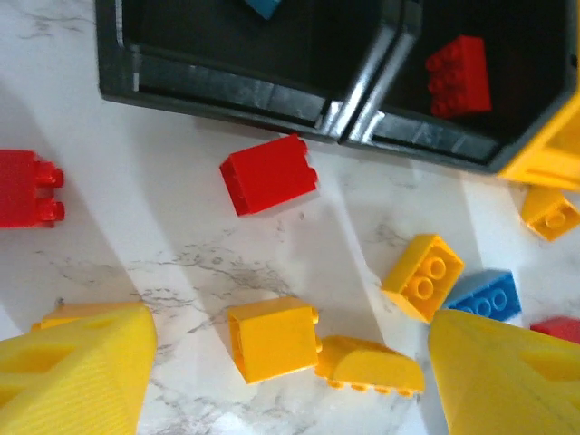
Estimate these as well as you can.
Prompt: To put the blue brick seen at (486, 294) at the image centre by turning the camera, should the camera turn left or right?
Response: right

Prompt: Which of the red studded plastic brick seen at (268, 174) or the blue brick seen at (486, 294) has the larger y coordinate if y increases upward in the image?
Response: the red studded plastic brick

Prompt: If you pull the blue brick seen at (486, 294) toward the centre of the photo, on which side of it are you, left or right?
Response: left

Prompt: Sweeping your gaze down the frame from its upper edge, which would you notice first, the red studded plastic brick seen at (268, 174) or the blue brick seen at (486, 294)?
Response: the red studded plastic brick

